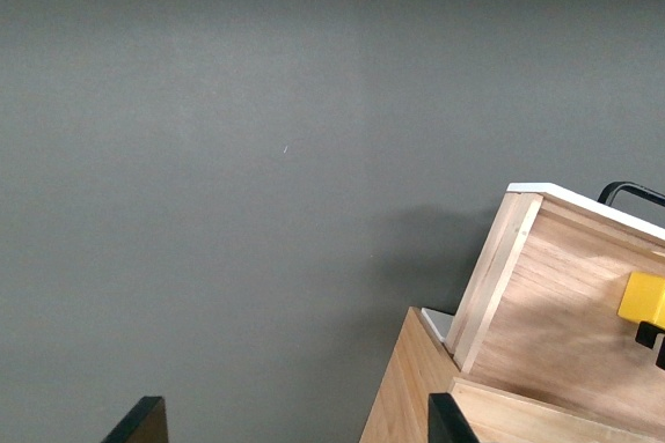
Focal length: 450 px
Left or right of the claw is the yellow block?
right

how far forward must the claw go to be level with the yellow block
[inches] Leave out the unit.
10.3

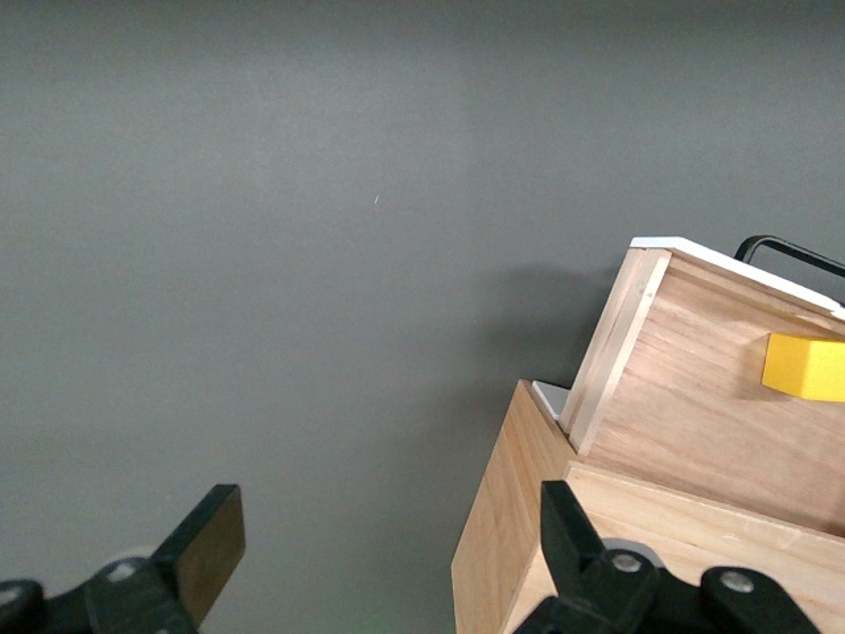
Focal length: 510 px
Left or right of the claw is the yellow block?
right

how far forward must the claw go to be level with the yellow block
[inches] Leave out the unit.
10.3

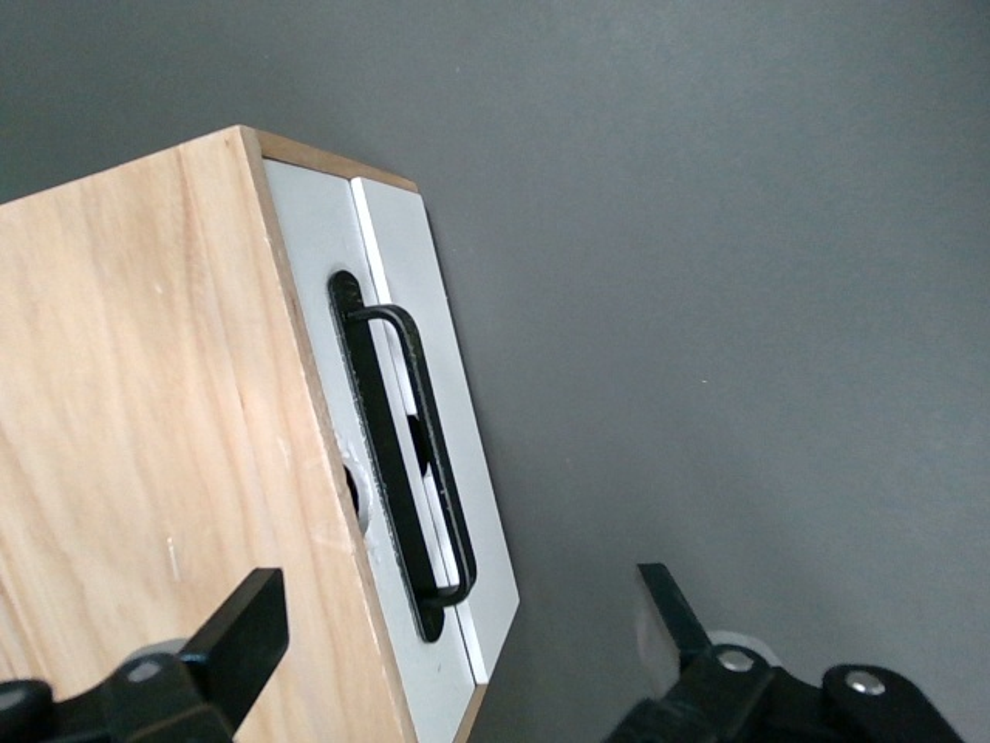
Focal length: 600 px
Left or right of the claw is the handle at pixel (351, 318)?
left

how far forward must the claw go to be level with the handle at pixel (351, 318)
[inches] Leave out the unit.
5.6

